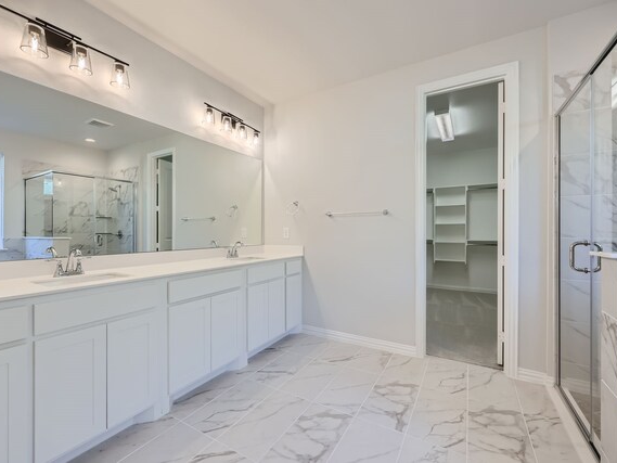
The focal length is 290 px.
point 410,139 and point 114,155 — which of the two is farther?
point 410,139

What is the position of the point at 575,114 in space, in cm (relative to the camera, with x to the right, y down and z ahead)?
(174, -76, 194)

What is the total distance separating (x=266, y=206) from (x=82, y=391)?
2401mm

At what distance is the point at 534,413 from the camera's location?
1812mm

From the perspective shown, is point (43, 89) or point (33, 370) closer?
point (33, 370)

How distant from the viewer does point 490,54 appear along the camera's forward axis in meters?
2.33

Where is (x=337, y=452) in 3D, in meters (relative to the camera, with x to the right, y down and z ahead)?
(0.14, 1.11, 1.45)

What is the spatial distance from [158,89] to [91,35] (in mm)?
501

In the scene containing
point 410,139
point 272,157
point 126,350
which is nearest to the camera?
point 126,350

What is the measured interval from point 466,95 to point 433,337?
257 centimetres

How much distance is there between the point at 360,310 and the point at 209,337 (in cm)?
148

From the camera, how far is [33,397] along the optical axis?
115 centimetres

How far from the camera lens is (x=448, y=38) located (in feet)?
7.45

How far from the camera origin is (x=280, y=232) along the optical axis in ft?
10.8

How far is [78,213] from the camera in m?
1.84

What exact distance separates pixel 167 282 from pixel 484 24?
2822mm

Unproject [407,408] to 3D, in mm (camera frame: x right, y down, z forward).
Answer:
(621, 1119, 1843)

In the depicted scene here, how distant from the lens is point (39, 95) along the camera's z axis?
5.35ft

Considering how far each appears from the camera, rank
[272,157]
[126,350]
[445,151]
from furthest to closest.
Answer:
[445,151] → [272,157] → [126,350]

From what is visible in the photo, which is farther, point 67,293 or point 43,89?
point 43,89

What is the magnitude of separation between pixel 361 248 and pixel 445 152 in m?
3.67

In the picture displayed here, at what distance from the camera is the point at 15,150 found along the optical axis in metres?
1.58

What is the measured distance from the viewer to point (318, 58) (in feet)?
8.16
